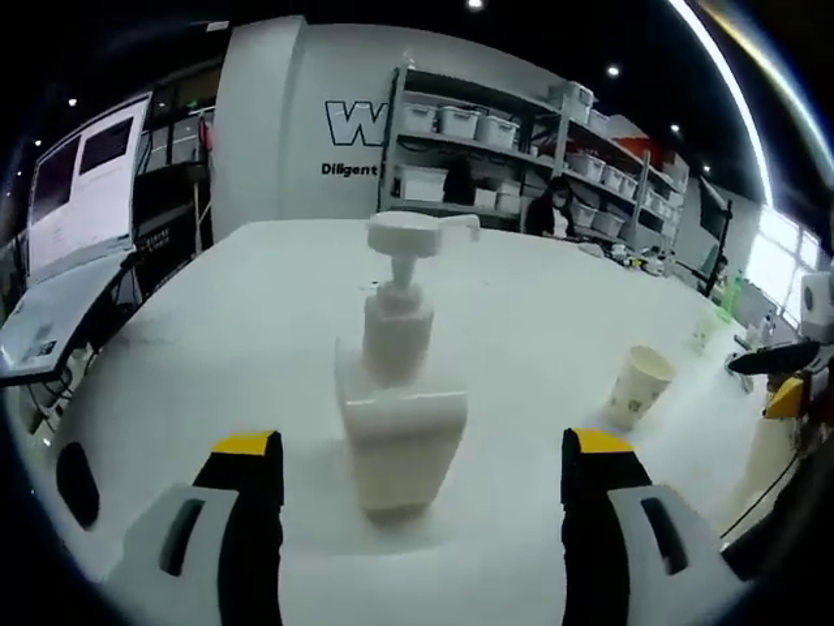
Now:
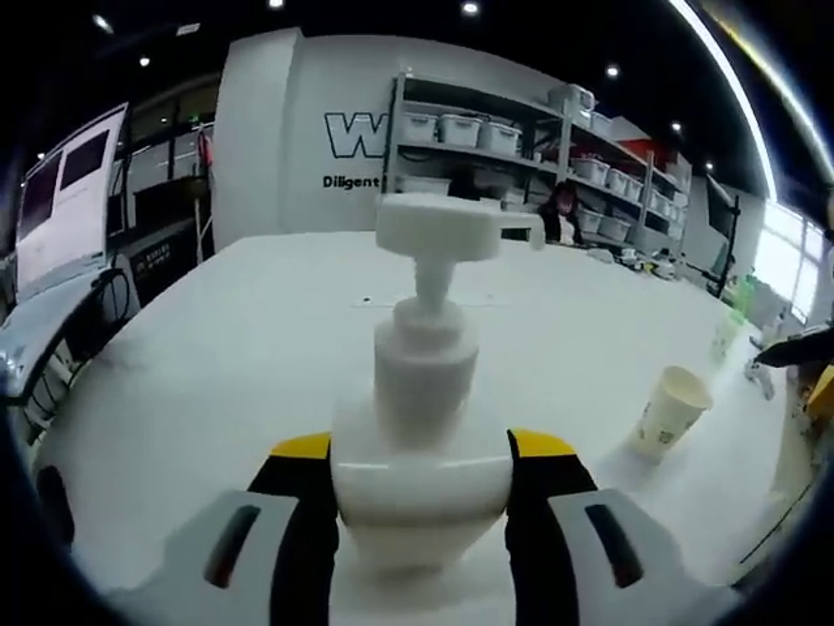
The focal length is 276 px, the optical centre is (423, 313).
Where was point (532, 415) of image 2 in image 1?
[516, 381]
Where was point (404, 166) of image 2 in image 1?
[403, 155]
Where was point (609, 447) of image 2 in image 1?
[586, 414]
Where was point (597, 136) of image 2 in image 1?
[594, 133]
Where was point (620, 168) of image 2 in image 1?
[616, 166]
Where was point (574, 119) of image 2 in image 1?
[571, 115]
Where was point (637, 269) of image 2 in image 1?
[626, 264]
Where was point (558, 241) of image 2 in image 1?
[550, 234]
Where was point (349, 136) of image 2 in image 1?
[349, 124]
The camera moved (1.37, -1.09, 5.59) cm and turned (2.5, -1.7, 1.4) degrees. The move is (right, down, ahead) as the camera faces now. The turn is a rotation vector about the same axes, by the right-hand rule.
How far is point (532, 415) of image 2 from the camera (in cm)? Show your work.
Match in image 1: (516, 381)
Lens distortion: too large to triangulate
Estimated depth ≈ 25.6 cm
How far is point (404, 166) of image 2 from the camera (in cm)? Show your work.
Match in image 1: (403, 155)
Lens distortion: too large to triangulate
Estimated depth ≈ 244.4 cm
